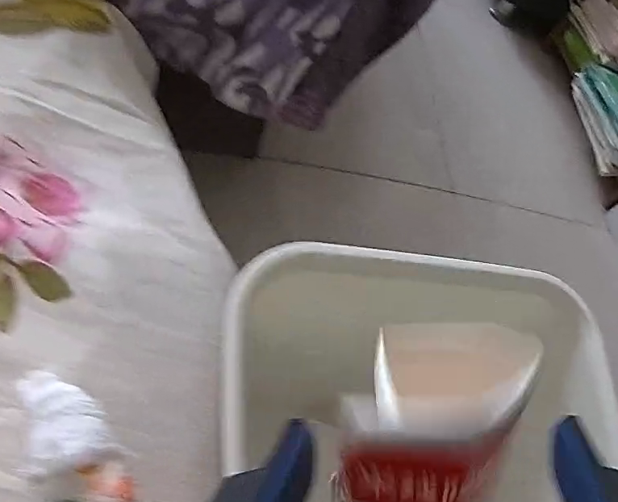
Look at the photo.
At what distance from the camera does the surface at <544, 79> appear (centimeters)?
About 94.8 centimetres.
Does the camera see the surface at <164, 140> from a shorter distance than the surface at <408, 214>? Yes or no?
Yes.
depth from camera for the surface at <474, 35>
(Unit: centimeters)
About 95.0 centimetres.
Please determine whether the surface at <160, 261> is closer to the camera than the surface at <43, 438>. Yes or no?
No.
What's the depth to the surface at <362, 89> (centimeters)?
About 74.3 centimetres.
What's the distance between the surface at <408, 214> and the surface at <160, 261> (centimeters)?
About 45.9 centimetres.
